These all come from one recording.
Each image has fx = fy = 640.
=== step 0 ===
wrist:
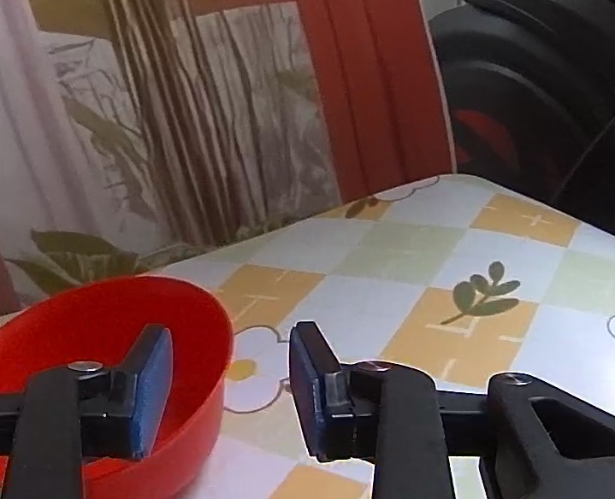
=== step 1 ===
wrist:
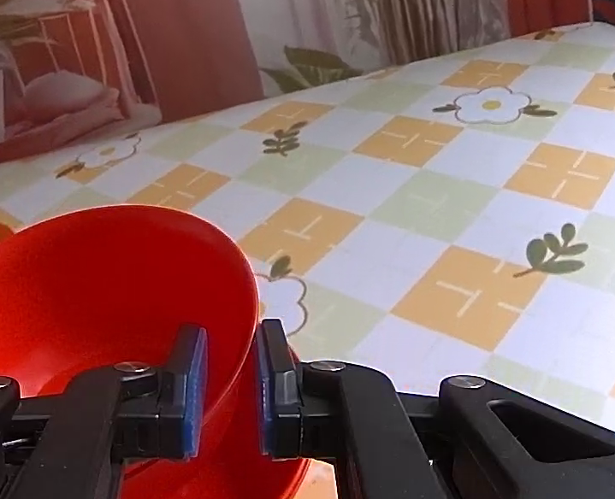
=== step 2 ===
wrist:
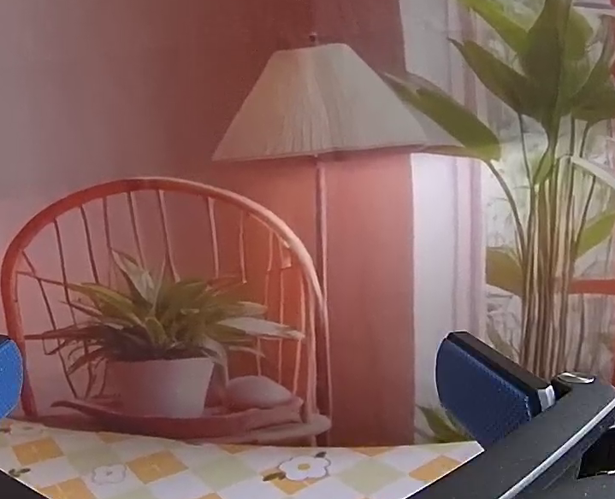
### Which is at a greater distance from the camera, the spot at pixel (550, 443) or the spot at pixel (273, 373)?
the spot at pixel (273, 373)

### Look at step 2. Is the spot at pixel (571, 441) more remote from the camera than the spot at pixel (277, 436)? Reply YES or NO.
NO

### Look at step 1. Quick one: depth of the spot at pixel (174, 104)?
674 millimetres

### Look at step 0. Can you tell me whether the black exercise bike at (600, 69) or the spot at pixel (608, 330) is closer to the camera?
the spot at pixel (608, 330)

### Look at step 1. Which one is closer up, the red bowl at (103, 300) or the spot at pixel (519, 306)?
the red bowl at (103, 300)

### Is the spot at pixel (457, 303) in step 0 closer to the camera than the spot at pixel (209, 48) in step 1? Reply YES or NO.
YES

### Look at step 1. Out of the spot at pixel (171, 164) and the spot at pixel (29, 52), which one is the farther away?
the spot at pixel (29, 52)

